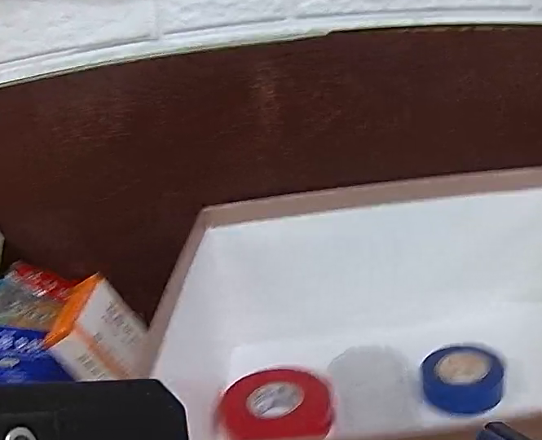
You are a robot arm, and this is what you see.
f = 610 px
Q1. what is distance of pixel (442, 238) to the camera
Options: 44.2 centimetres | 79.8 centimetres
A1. 44.2 centimetres

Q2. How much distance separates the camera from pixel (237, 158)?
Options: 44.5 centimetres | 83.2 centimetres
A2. 44.5 centimetres

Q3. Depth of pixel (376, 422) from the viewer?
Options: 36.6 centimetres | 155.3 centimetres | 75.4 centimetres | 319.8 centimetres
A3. 36.6 centimetres

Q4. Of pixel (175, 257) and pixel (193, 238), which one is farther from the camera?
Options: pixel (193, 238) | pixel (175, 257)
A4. pixel (175, 257)

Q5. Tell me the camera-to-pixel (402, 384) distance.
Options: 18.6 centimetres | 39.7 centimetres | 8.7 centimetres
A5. 39.7 centimetres

